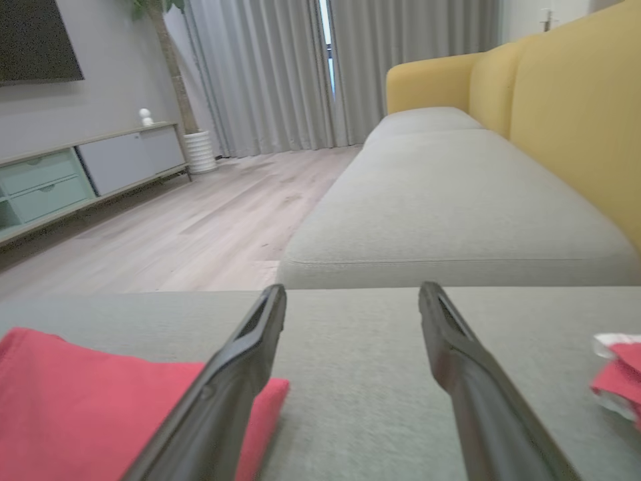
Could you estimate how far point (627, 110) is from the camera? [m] Approximately 0.498 metres.
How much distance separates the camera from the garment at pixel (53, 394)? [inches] 7.9 inches, roughly.
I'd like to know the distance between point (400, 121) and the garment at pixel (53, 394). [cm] About 189.8 centimetres, straight-line.
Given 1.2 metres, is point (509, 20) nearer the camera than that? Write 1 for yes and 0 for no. 0
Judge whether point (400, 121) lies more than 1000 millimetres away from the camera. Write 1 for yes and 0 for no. 1
